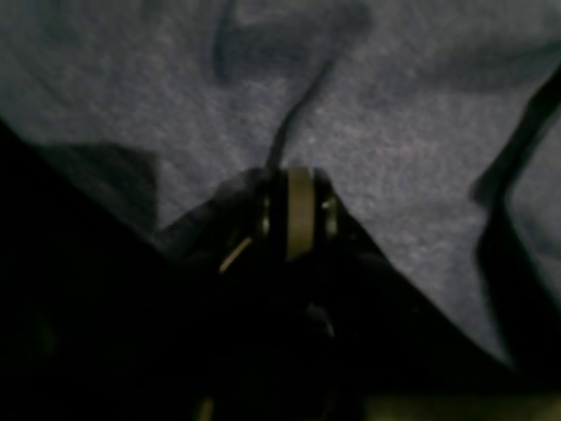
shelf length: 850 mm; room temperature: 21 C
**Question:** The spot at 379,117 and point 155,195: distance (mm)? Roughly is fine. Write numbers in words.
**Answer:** eighty-three millimetres

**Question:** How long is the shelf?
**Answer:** The shelf is 850 mm long.

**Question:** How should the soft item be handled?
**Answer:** Pinch a fold and lift gently

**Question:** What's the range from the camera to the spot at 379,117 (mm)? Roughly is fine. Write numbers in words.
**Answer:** one hundred sixteen millimetres

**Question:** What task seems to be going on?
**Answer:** The gripper seems to be handling a piece of cloth.

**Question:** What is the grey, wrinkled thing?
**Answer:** A piece of fabric

